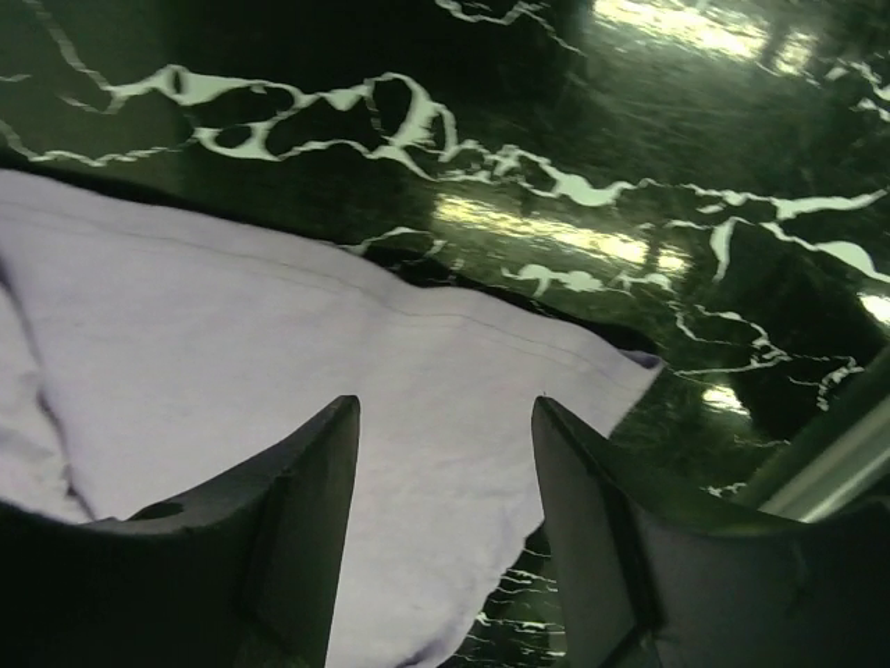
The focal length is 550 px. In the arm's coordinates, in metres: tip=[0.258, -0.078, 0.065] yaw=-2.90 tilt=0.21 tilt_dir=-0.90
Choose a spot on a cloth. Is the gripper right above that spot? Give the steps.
Cloth: pixel (196, 334)
Going straight down, the gripper lands at: (460, 290)
Gap right in the picture ≈ -0.106 m
Gap up in the picture ≈ -0.024 m
Picture right, in the arm's axes = (cos(yaw), sin(yaw)) = (cos(-2.90), sin(-2.90)) = (-0.971, -0.239)
Picture up, in the arm's axes = (-sin(yaw), cos(yaw)) = (0.239, -0.971)
Move = gap right · picture right + gap up · picture up = -0.106 · (-0.971, -0.239) + (-0.024) · (0.239, -0.971) = (0.097, 0.049) m
Goal = tip + move = (0.258, -0.078) + (0.097, 0.049) = (0.355, -0.029) m
Length of the move = √(0.097² + 0.049²) = 0.109 m
Lined up (within 0.02 m)? 0.109 ≥ 0.02, so no
